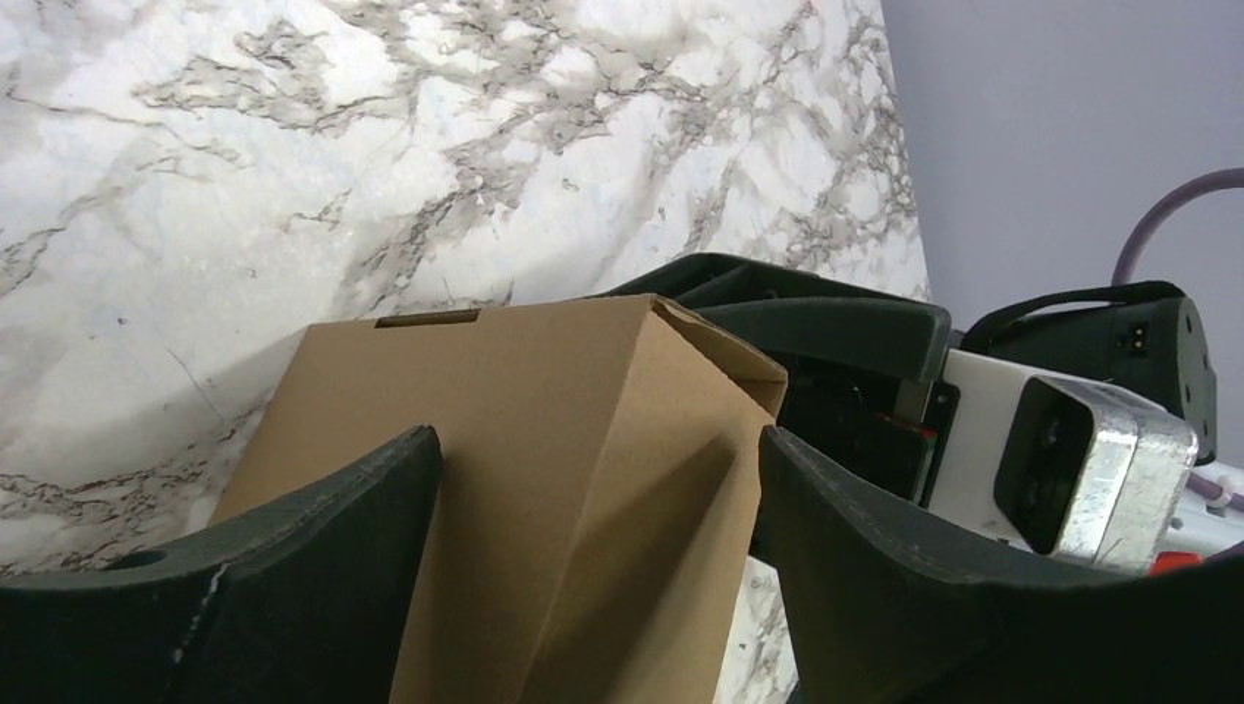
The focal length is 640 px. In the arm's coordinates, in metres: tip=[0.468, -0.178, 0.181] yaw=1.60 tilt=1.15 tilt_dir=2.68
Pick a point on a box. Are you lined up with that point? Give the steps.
Box: pixel (597, 404)
Where the gripper would land if it went straight down: (597, 439)
Offset right in the picture ≈ -0.016 m
Offset up in the picture ≈ 0.008 m
Picture right, in the arm's axes = (cos(yaw), sin(yaw)) = (cos(1.60), sin(1.60)) = (-0.029, 1.000)
Picture up, in the arm's axes = (-sin(yaw), cos(yaw)) = (-1.000, -0.029)
Move = offset right × picture right + offset up × picture up = -0.016 × (-0.029, 1.000) + 0.008 × (-1.000, -0.029) = (-0.008, -0.016) m
New position = tip + move = (0.468, -0.178) + (-0.008, -0.016) = (0.460, -0.194) m
Distance to move = √((-0.008)² + (-0.016)²) = 0.018 m
Lined up (within 0.02 m)? 0.018 < 0.02, so yes
